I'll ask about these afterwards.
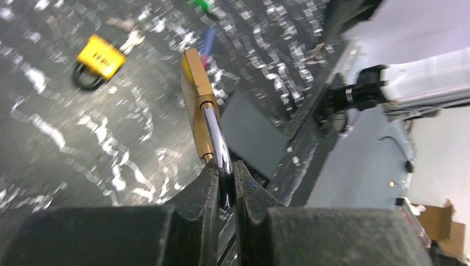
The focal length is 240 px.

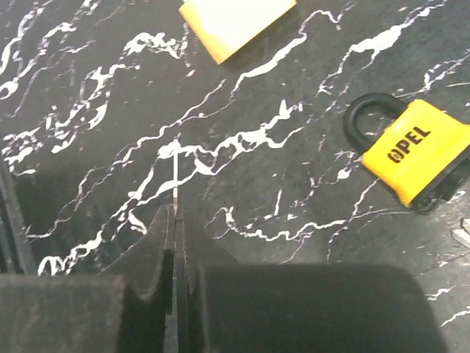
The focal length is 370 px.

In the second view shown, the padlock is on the right.
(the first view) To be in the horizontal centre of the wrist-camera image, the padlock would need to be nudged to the right.
